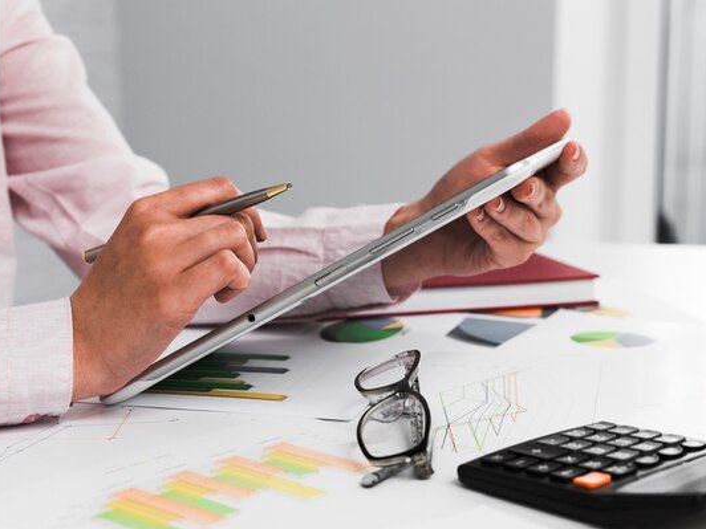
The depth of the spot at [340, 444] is 75 centimeters.
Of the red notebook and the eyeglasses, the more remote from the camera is the red notebook.
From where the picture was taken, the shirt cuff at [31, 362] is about 80 centimeters away.
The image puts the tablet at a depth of 81 centimeters.
